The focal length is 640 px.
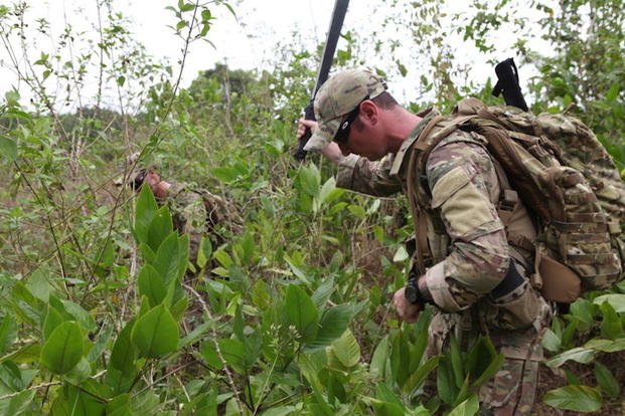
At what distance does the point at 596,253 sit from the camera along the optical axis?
1.99 meters

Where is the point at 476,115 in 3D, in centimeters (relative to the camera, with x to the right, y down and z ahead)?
(53, -30, 209)

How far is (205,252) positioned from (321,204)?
548 millimetres

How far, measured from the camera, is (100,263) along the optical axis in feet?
6.07

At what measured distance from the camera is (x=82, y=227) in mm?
2395

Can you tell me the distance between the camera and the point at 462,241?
5.98ft

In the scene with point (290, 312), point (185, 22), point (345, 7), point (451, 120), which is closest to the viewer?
point (290, 312)

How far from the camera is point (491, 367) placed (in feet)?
6.62

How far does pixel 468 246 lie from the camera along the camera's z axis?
1.81 m

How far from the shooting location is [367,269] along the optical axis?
4109mm

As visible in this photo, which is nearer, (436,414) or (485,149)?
(485,149)

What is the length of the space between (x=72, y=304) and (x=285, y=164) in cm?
215

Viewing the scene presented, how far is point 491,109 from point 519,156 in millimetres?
249

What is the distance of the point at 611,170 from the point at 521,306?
1.93 ft

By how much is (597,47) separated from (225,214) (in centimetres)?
262

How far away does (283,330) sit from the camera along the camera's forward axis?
4.48 ft

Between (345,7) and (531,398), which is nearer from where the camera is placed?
(531,398)

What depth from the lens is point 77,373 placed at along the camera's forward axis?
41.9 inches

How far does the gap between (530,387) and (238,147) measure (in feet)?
8.10

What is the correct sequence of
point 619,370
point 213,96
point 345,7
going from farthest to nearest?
point 213,96 > point 619,370 > point 345,7

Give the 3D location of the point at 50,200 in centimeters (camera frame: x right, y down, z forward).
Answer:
(-100, -3, 246)

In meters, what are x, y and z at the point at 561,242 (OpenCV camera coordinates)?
(0.78, 0.11, 2.02)

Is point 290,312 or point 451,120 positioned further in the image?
point 451,120
